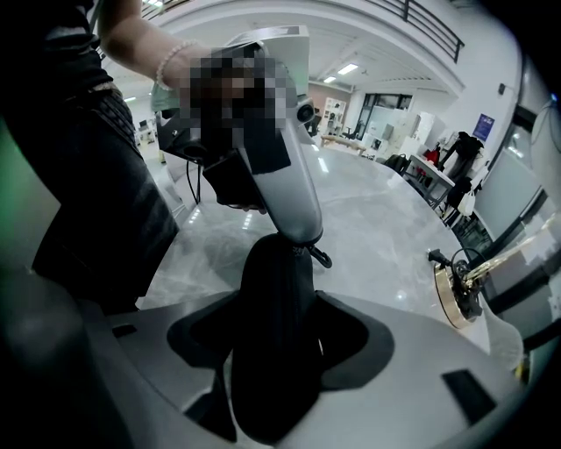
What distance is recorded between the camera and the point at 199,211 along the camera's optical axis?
196mm

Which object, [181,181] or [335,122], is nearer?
[181,181]

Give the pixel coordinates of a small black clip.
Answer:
[322, 259]

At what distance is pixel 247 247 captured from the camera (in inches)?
6.32

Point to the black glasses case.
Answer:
[273, 290]

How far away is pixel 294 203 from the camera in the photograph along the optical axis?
0.06m

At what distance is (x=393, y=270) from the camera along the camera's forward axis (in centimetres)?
15.1

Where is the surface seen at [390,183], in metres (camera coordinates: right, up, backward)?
(0.372, 0.148, -0.356)

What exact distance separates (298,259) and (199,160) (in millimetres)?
132

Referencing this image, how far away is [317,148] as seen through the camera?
489 millimetres

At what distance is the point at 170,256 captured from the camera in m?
0.14

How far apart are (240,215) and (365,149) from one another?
120.7 centimetres

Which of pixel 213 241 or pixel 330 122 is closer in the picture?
pixel 213 241

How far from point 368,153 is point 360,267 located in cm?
447.4

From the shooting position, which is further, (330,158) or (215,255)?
(330,158)

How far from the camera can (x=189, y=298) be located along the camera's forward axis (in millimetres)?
112

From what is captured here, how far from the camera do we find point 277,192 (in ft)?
0.20

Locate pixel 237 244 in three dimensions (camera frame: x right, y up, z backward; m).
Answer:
(-0.053, -0.021, -0.163)

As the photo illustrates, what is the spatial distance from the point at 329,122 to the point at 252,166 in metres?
5.11
